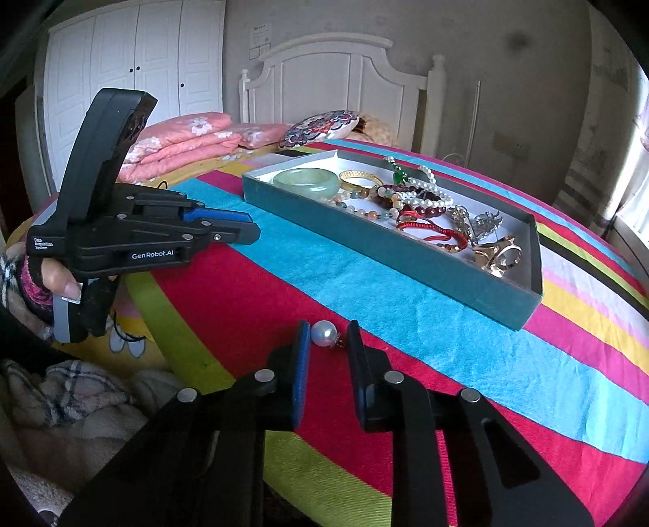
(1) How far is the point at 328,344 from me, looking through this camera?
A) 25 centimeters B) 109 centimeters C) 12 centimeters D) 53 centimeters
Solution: C
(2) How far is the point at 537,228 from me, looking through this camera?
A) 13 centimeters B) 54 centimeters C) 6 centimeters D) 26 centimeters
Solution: D
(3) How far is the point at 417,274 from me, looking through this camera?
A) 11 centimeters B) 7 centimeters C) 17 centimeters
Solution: C
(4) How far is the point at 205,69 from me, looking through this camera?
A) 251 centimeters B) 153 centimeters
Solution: B
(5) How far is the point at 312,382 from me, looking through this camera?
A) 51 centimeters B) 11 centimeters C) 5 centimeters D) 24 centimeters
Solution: B
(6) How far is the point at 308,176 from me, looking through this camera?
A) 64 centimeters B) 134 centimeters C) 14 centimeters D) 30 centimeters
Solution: D
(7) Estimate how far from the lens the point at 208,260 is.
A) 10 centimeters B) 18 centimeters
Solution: B
